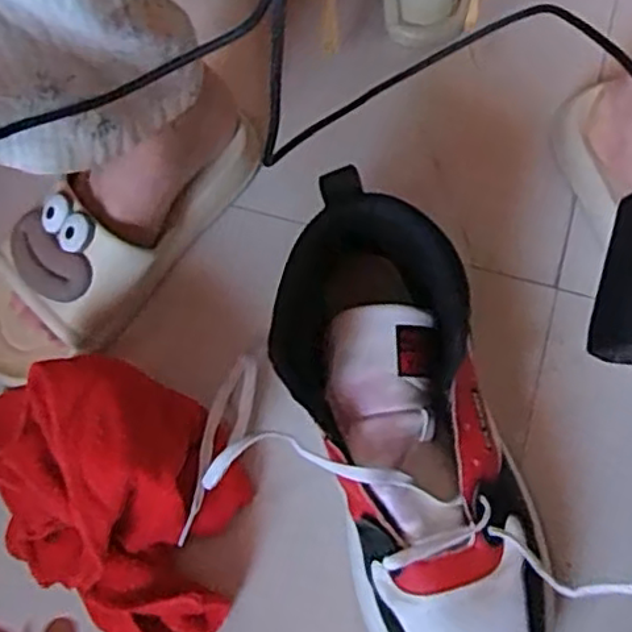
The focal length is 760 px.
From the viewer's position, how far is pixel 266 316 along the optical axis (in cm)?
54.6

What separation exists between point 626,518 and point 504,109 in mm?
304

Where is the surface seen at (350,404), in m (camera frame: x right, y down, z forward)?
(0.019, 0.049, 0.427)

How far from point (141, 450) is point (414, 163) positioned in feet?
0.968

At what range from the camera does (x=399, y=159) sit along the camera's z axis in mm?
575

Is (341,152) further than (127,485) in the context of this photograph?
Yes

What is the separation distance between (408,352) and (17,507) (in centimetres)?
24.4

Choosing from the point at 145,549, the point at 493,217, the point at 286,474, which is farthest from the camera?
the point at 493,217

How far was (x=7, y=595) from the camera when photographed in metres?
0.498

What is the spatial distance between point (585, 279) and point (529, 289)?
3.8cm

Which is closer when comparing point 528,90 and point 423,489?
point 423,489

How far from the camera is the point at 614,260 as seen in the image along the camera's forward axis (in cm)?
32.7

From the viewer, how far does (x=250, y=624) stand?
1.598ft

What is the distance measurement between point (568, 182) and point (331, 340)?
24.4 centimetres

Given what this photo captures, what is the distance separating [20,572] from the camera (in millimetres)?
504

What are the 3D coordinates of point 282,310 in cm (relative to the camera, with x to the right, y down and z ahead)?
(-1.8, -0.3, 40.4)

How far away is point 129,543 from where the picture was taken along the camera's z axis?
0.452 meters

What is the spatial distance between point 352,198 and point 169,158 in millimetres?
131

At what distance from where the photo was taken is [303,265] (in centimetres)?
41.6

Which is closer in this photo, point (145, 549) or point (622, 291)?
point (622, 291)

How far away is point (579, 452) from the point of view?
20.10 inches

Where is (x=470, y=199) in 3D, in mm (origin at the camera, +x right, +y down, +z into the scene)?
(116, -88, 572)

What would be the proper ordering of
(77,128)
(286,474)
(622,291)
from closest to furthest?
(622,291) < (77,128) < (286,474)
